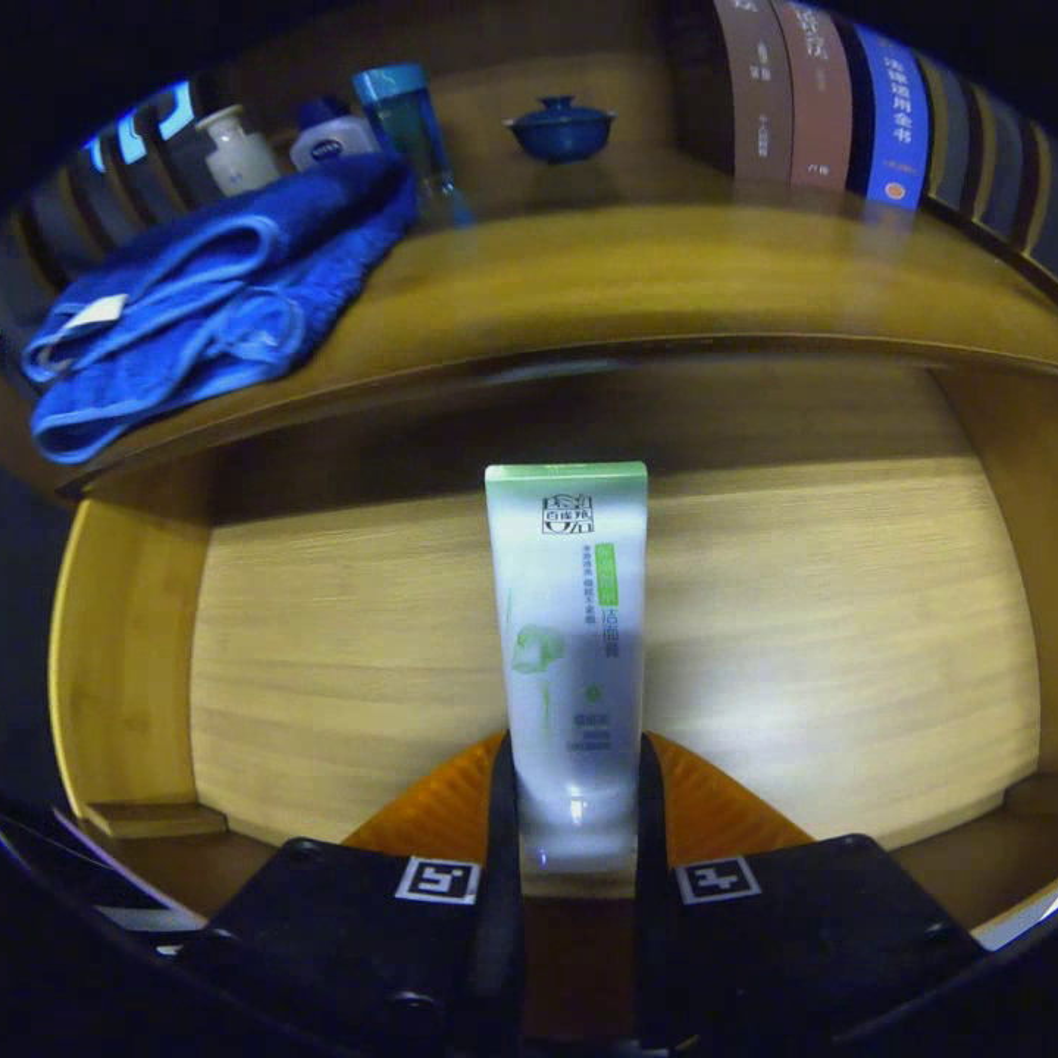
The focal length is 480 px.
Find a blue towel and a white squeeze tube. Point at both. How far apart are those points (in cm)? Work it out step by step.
Blue towel: pixel (235, 284), depth ≈ 10.6 cm
White squeeze tube: pixel (567, 509), depth ≈ 10.2 cm
Difference across the image ≈ 14.9 cm
Depth difference = 10.6 - 10.2 = 0.4 cm
Distance = sqrt(difference across the image^2 + depth difference^2) = sqrt(14.9^2 + 0.4^2) = 14.9 cm
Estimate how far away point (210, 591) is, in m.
0.241
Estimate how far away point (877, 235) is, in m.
0.137
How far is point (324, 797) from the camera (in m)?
0.192
